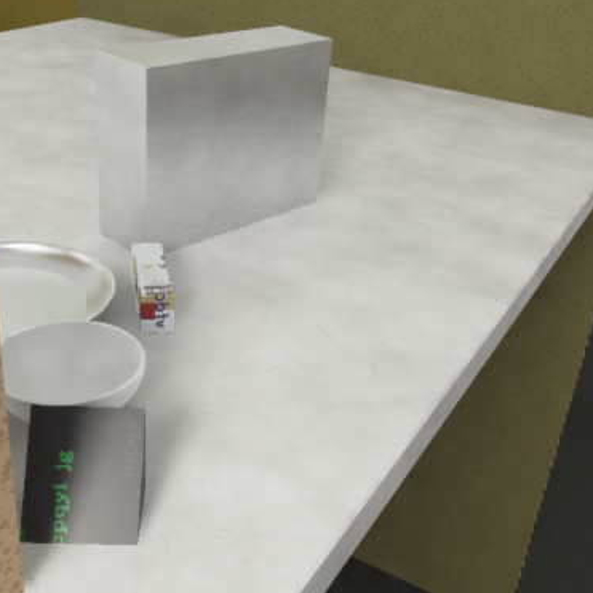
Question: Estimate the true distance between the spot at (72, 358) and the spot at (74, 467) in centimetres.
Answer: 11.4 centimetres

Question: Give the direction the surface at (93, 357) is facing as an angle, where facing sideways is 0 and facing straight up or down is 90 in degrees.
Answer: 37°

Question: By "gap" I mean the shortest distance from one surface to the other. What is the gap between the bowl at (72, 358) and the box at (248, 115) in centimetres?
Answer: 14.3 centimetres

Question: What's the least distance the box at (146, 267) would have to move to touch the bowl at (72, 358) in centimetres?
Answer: 4.1 centimetres

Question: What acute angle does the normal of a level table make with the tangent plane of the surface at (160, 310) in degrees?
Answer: 0°

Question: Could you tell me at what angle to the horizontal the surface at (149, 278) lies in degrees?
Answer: 0°

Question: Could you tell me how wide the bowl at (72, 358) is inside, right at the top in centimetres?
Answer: 7.8 centimetres

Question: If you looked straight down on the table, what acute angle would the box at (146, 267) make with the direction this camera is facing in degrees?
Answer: 16°

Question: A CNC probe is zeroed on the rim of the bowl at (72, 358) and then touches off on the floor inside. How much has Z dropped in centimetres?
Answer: 2.5 centimetres

